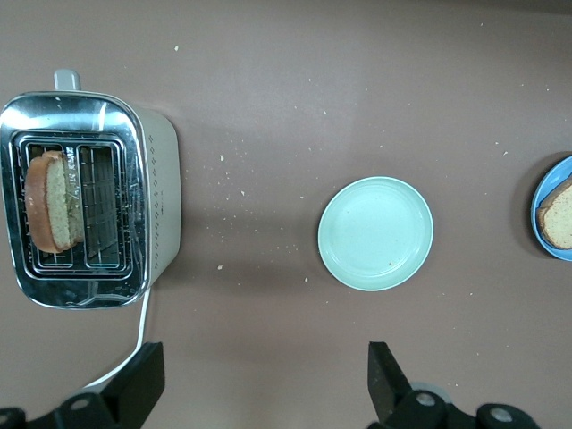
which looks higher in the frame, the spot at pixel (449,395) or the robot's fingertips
the robot's fingertips
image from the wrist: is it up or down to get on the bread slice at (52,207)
up
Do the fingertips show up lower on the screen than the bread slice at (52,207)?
yes
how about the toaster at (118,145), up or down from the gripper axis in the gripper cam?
up
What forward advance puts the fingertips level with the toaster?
22.1 cm
